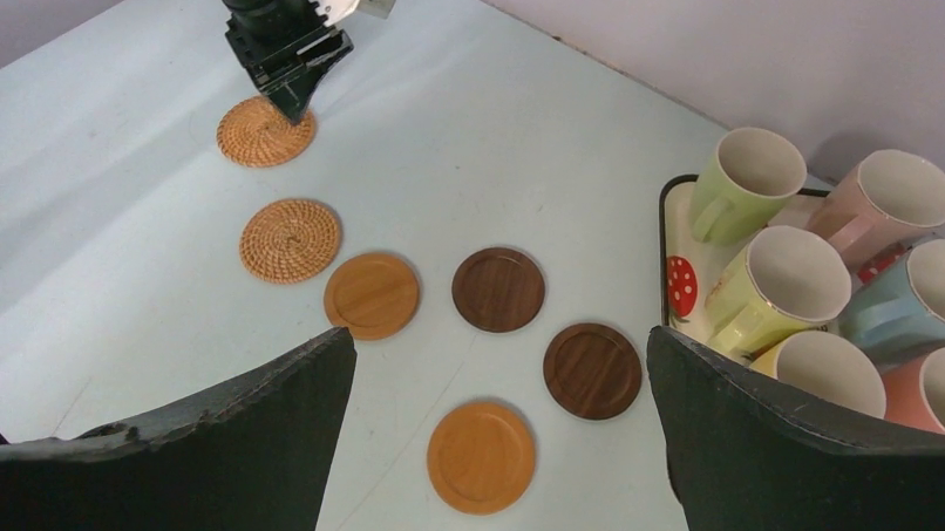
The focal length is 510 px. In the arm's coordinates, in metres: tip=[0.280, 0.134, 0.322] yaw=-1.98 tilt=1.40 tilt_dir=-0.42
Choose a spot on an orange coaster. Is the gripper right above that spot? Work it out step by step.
Orange coaster: pixel (481, 447)
Going straight down, the gripper lands at: (486, 481)
Error right in the image ~ -0.004 m
Error up in the image ~ 0.028 m
Image right, in the arm's axes = (cos(yaw), sin(yaw)) = (cos(-1.98), sin(-1.98)) = (-0.398, -0.917)
Image up, in the arm's axes = (-sin(yaw), cos(yaw)) = (0.917, -0.398)
Move = error right * image right + error up * image up = -0.004 * (-0.398, -0.917) + 0.028 * (0.917, -0.398) = (0.027, -0.007) m
Target = tip + move = (0.280, 0.134) + (0.027, -0.007) = (0.307, 0.127) m
Length of the move = sqrt(0.027**2 + (-0.007)**2) = 0.028 m
Lined up (within 0.02 m)? 0.028 >= 0.02, so no
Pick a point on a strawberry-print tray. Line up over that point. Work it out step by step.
Strawberry-print tray: pixel (695, 260)
Going straight down, the gripper lands at: (486, 481)
Error right in the image ~ 0.212 m
Error up in the image ~ 0.213 m
Image right, in the arm's axes = (cos(yaw), sin(yaw)) = (cos(-1.98), sin(-1.98)) = (-0.398, -0.917)
Image up, in the arm's axes = (-sin(yaw), cos(yaw)) = (0.917, -0.398)
Move = error right * image right + error up * image up = 0.212 * (-0.398, -0.917) + 0.213 * (0.917, -0.398) = (0.111, -0.279) m
Target = tip + move = (0.280, 0.134) + (0.111, -0.279) = (0.391, -0.145) m
Length of the move = sqrt(0.111**2 + (-0.279)**2) = 0.300 m
Lined up before the move (within 0.02 m)? 0.300 >= 0.02, so no
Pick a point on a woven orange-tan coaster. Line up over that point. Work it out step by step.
Woven orange-tan coaster: pixel (291, 237)
Going straight down, the gripper lands at: (486, 481)
Error right in the image ~ -0.200 m
Error up in the image ~ 0.228 m
Image right, in the arm's axes = (cos(yaw), sin(yaw)) = (cos(-1.98), sin(-1.98)) = (-0.398, -0.917)
Image up, in the arm's axes = (-sin(yaw), cos(yaw)) = (0.917, -0.398)
Move = error right * image right + error up * image up = -0.200 * (-0.398, -0.917) + 0.228 * (0.917, -0.398) = (0.289, 0.093) m
Target = tip + move = (0.280, 0.134) + (0.289, 0.093) = (0.569, 0.227) m
Length of the move = sqrt(0.289**2 + 0.093**2) = 0.304 m
Lined up before the move (within 0.02 m)? 0.304 >= 0.02, so no
